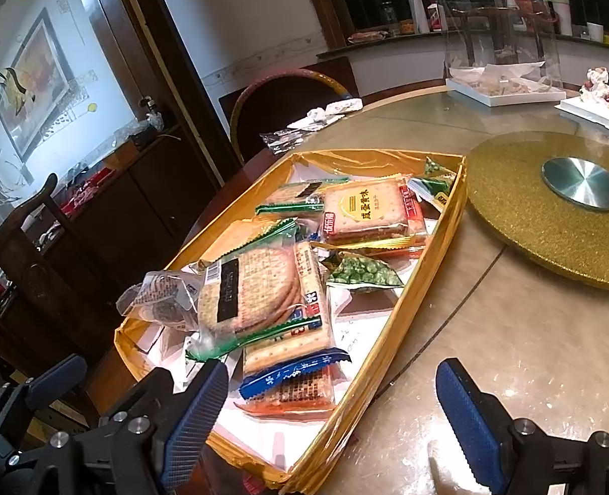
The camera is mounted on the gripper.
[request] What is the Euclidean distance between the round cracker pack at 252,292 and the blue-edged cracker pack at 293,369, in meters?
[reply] 0.056m
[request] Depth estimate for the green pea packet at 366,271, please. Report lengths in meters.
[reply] 0.208m
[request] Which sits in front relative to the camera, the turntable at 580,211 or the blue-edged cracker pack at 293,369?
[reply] the blue-edged cracker pack
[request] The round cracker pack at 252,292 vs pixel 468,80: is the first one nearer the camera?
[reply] yes
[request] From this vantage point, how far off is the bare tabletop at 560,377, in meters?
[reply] 0.151m
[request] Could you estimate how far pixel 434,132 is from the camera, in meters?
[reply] 0.495m
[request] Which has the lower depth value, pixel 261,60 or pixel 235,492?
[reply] pixel 235,492
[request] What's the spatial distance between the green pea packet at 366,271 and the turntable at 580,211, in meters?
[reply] 0.253m
